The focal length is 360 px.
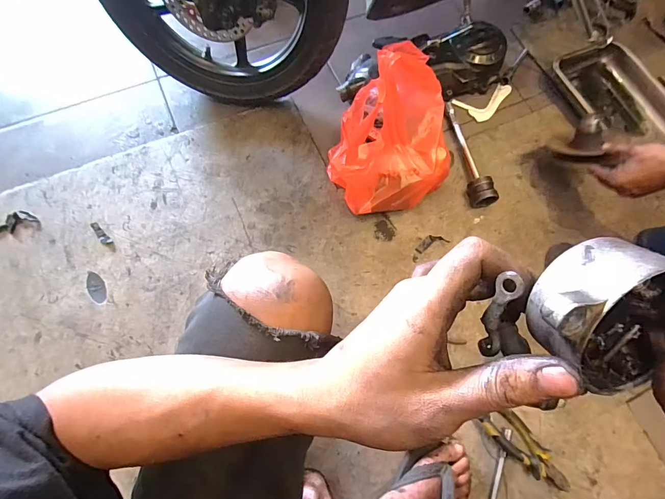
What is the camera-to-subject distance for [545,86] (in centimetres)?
91.3

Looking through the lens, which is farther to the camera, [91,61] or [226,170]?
[91,61]

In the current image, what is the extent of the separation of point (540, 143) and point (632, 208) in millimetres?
250

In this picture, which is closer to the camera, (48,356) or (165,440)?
(165,440)

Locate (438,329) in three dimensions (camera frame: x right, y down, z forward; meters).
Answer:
(0.049, 0.037, 0.166)

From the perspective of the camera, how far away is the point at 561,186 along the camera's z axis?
838 millimetres

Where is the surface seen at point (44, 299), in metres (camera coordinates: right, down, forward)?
(-0.557, 0.097, 0.696)

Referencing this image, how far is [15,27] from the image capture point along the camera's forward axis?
1.079 meters

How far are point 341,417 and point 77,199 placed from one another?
80.2 centimetres

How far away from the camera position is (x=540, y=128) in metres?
0.868

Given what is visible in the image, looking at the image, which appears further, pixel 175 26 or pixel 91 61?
pixel 91 61

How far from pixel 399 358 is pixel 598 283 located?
8.6 cm

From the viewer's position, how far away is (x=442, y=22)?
890mm

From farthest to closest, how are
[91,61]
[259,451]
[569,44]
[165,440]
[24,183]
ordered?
[91,61] → [569,44] → [24,183] → [259,451] → [165,440]

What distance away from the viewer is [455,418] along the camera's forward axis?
0.162m

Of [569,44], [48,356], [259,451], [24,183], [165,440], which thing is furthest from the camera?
[569,44]

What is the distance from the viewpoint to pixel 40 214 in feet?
2.390

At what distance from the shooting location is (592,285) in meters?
0.139

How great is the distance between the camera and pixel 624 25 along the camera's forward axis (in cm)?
99.2

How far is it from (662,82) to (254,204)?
3.446 feet

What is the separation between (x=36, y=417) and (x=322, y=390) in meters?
0.212

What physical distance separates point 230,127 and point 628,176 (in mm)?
794

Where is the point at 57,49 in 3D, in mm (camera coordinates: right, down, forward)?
(-796, -579, 1041)
